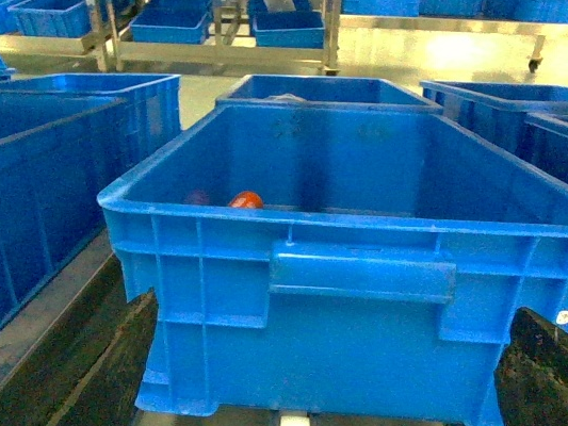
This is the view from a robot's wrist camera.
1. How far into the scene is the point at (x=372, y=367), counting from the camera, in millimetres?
Around 284 mm.
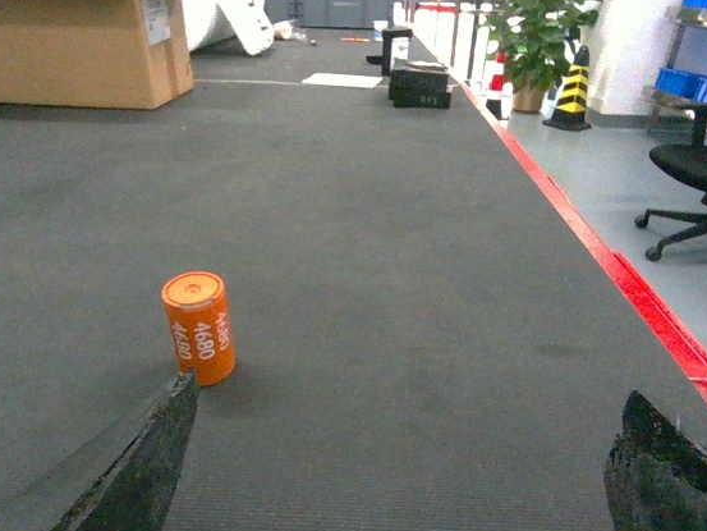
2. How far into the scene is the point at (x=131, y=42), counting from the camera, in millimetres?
Around 1106 mm.
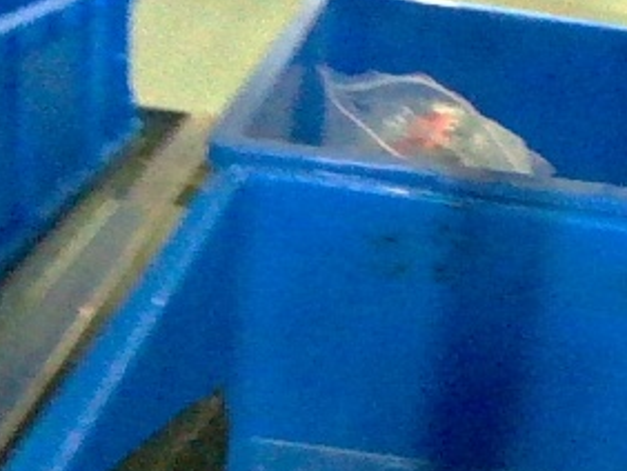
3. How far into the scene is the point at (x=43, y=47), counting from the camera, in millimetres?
Around 677 mm.
